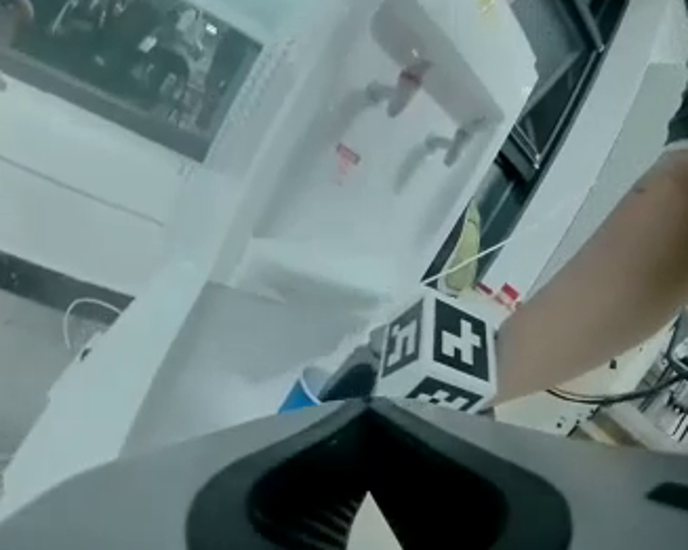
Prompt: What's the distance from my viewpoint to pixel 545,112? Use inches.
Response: 50.9

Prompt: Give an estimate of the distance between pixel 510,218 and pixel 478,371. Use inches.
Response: 55.6

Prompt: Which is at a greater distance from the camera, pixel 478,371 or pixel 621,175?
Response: pixel 621,175

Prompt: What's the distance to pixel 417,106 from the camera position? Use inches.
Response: 13.4

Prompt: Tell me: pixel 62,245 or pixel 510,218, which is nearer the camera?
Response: pixel 62,245

